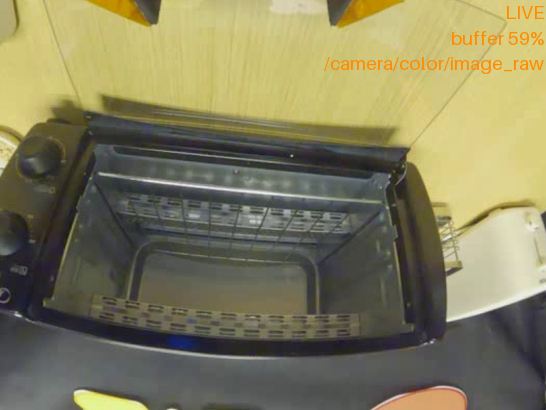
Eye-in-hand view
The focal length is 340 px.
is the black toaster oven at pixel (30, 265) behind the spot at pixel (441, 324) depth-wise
Nope
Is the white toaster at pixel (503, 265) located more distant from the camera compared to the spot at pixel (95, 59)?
Yep
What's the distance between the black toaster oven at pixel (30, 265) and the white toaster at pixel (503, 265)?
In the real scene, the black toaster oven at pixel (30, 265) and the white toaster at pixel (503, 265) are separated by 0.537 m, point to point.
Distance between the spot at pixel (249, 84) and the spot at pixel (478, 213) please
As the crow flies, the spot at pixel (249, 84) to the spot at pixel (478, 213) is 0.428 m.
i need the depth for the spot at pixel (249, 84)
The camera depth at the spot at pixel (249, 84) is 0.229 m.
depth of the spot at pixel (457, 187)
The camera's distance to the spot at pixel (457, 187) comes out to 0.378 m.
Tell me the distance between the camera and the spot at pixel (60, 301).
The spot at pixel (60, 301) appears at a camera distance of 0.190 m.
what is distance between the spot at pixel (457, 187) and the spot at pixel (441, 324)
The straight-line distance between the spot at pixel (457, 187) and the spot at pixel (441, 324) is 0.232 m.
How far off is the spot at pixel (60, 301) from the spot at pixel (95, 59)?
The real-world distance between the spot at pixel (95, 59) and the spot at pixel (60, 301) is approximately 0.203 m.
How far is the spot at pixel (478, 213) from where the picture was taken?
The range from the camera to the spot at pixel (478, 213) is 0.454 m.
